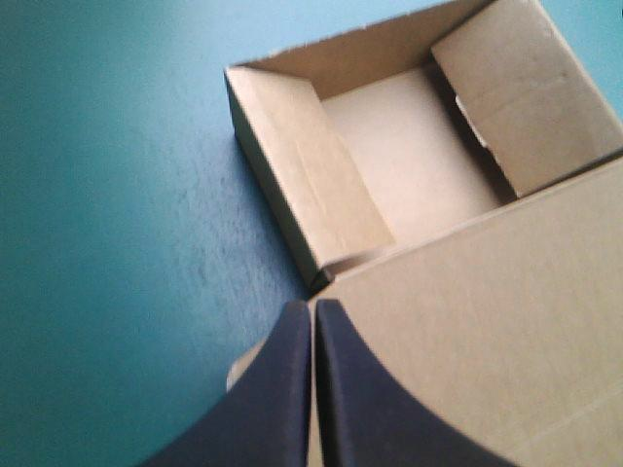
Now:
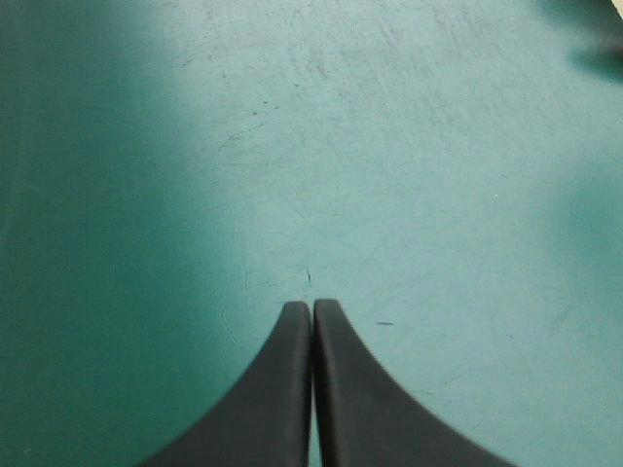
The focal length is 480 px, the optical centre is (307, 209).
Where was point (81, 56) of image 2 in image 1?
out of view
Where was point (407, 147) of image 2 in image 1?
hidden
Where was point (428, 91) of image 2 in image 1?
hidden
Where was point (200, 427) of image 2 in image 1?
on the gripper
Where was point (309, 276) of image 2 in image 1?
out of view
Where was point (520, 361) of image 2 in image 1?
out of view
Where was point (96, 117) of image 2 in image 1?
out of view
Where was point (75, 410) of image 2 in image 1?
out of view
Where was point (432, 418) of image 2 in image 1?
on the gripper
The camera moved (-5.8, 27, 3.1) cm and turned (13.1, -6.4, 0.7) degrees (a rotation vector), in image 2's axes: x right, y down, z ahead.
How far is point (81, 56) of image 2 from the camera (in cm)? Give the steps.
In image 1: out of view, so can't triangulate
Estimated depth ≈ 36.3 cm
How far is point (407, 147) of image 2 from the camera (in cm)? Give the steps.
In image 1: hidden, so can't triangulate
Estimated depth ≈ 33.3 cm
